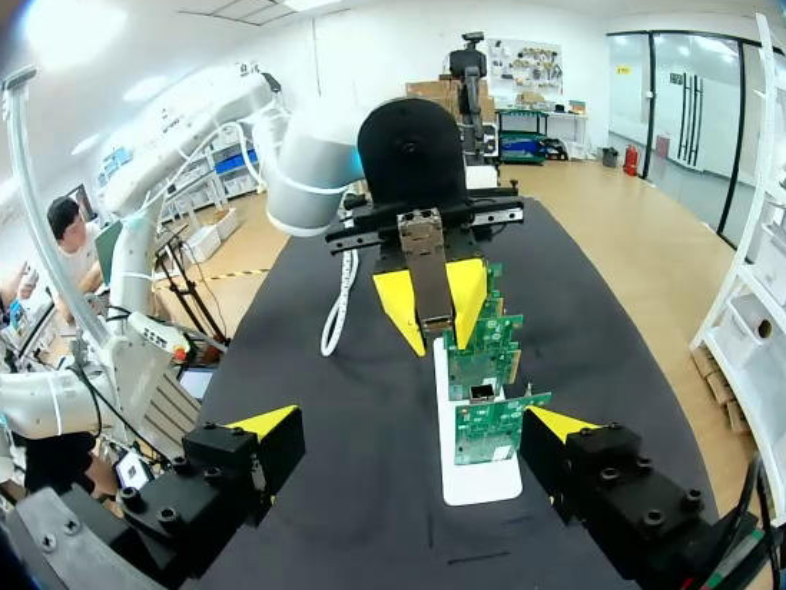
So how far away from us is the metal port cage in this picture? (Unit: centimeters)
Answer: 18.5
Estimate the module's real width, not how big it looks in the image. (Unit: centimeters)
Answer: 1.2
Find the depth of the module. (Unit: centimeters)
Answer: 11.2
